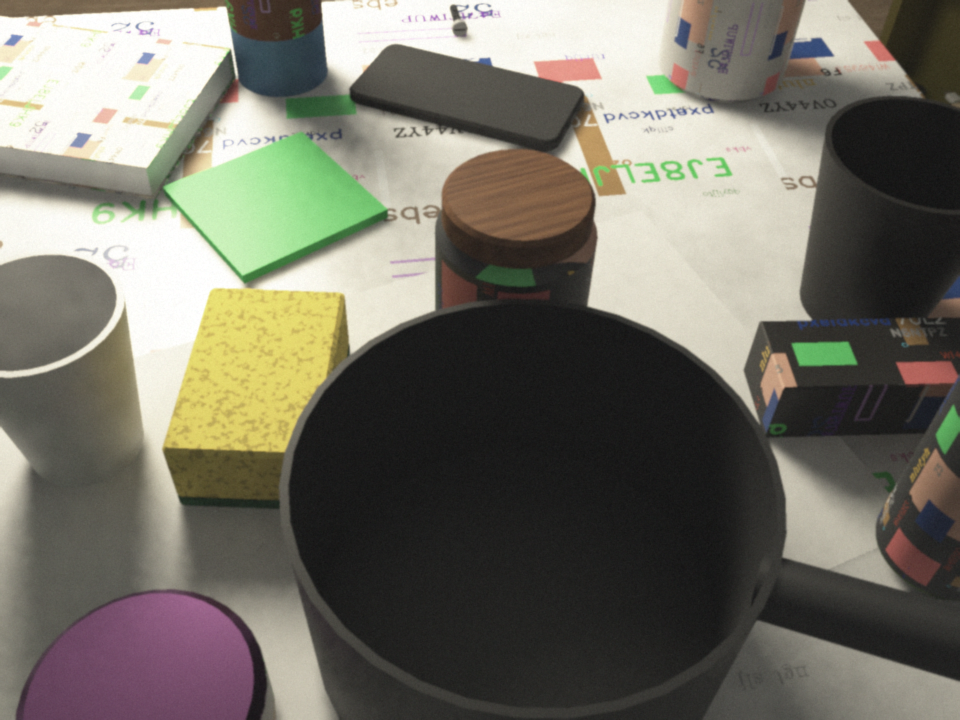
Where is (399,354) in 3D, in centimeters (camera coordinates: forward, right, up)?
(39.2, -3.1, 0.2)

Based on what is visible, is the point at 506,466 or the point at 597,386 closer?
the point at 597,386

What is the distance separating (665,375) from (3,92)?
0.454 m

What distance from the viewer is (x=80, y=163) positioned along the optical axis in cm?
57.4

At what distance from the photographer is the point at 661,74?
686 mm

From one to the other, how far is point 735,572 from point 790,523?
0.076m

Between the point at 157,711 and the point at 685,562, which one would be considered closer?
the point at 157,711

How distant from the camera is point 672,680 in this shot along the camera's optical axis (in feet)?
0.958

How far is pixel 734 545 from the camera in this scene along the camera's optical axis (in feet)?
1.254

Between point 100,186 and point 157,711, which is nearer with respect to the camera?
point 157,711

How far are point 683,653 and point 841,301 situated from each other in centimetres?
20.6

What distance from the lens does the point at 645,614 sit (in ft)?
1.334

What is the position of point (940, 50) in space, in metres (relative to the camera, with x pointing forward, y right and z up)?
(1.963, 0.900, 0.605)

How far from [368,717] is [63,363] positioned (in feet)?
0.572

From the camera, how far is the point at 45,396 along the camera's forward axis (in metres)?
0.388

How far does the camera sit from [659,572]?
420 mm

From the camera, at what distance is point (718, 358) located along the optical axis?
20.03 inches
